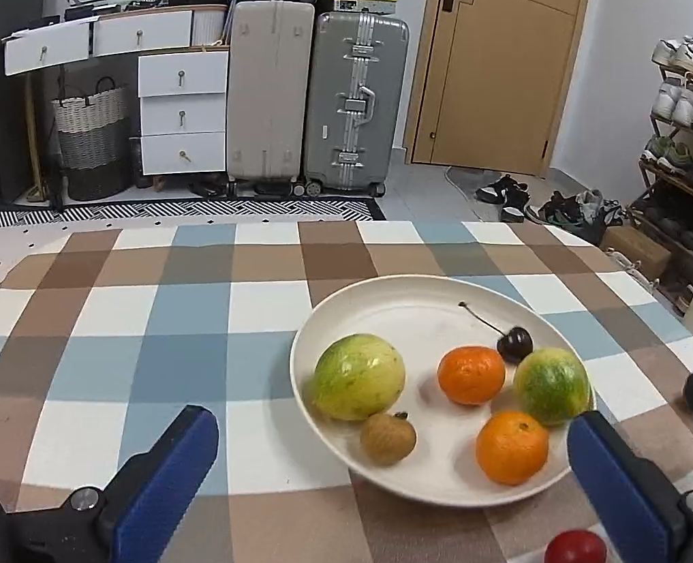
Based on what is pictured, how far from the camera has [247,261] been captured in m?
0.438

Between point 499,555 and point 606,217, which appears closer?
point 499,555

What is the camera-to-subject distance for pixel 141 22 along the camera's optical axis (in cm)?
134.8

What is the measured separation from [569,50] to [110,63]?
2.667 meters

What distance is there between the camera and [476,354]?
279mm

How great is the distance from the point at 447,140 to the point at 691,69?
1.528m

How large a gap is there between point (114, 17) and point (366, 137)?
1.272 metres

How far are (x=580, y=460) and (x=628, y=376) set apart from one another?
32.2 centimetres

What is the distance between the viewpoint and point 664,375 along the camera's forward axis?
331 mm

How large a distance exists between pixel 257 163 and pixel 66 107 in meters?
0.982

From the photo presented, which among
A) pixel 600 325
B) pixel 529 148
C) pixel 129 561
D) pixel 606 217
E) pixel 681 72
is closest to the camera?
pixel 129 561

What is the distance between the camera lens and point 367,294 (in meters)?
0.365

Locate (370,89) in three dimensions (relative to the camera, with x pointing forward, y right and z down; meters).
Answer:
(1.665, 0.087, -0.820)

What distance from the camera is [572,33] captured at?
2.064 m

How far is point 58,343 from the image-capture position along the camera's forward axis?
0.994 ft

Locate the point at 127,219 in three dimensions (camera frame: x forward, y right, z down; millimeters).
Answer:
(1605, -941, -265)

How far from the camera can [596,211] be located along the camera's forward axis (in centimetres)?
189.4

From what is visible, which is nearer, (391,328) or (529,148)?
(391,328)

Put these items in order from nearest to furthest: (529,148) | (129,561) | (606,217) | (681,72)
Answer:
(129,561) < (681,72) < (606,217) < (529,148)

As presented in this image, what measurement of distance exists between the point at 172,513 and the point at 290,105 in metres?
1.793

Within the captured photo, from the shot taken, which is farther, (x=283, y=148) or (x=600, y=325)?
(x=283, y=148)

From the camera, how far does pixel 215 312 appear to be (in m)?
0.364

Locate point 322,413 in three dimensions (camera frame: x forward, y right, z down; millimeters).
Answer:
(265, -17, 86)
